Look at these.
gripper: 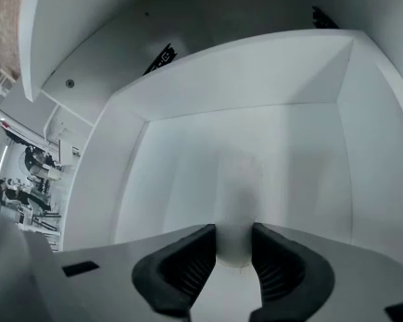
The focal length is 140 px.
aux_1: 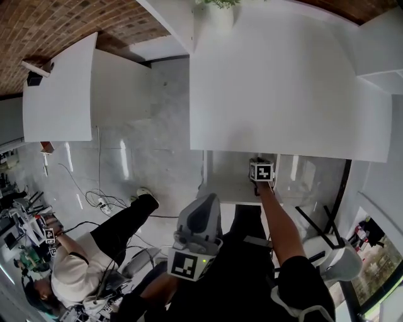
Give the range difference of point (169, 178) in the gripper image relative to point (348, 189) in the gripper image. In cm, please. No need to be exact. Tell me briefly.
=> Something like 11 centimetres.
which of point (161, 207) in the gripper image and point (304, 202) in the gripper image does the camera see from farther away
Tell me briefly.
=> Point (161, 207) in the gripper image is farther.
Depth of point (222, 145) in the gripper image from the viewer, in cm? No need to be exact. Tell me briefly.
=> It's roughly 15 centimetres from the lens.
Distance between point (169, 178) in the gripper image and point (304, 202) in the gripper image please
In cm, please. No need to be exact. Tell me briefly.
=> I get 15 centimetres.
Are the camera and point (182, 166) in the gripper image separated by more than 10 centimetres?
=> yes
